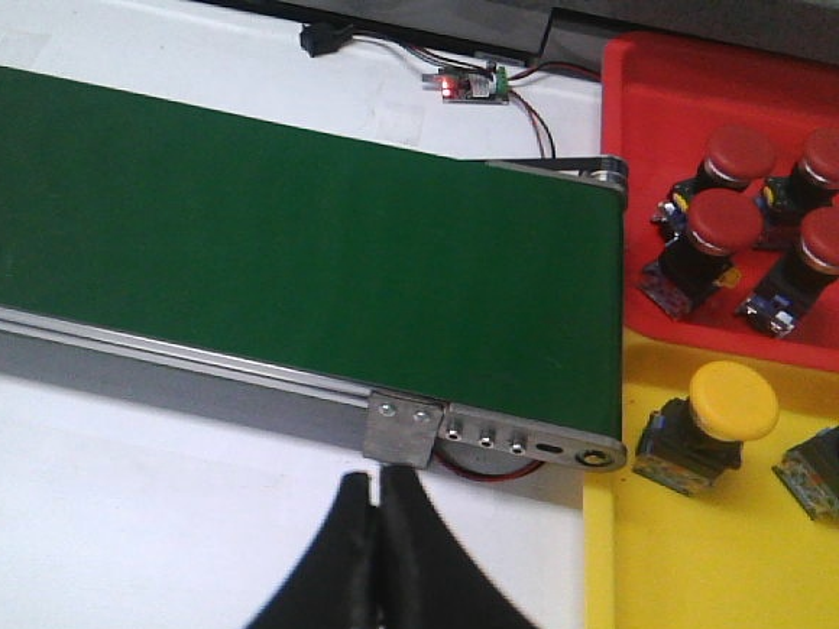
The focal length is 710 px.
[request] To get the yellow button at pixel (x=734, y=404) farther from the gripper, should someone slide it right or left in the camera image?
[reply] right
[request] If y coordinates were measured upward from the bottom edge of the photo, which of the yellow button at pixel (x=734, y=404) or the red button at pixel (x=741, y=152) would have the smaller y?
[reply] the yellow button
[request] Would the red button at pixel (x=741, y=152) be in the half of this photo touching the neighbouring image if the neighbour went on the left?
[reply] no
